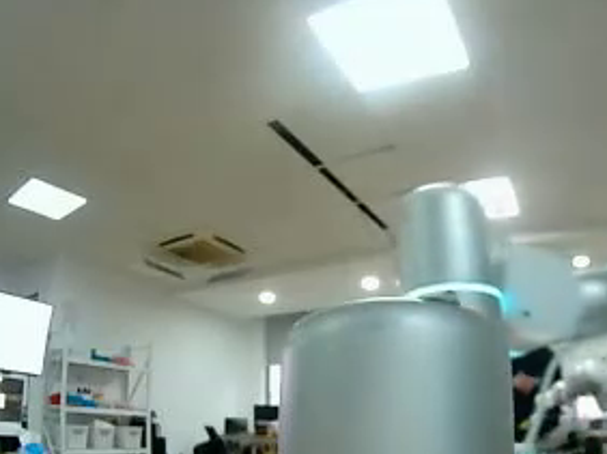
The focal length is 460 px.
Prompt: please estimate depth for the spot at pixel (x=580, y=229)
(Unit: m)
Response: 3.54 m

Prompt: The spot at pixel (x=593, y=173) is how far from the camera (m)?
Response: 2.81 m

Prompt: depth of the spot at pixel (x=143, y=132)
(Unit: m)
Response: 2.80 m

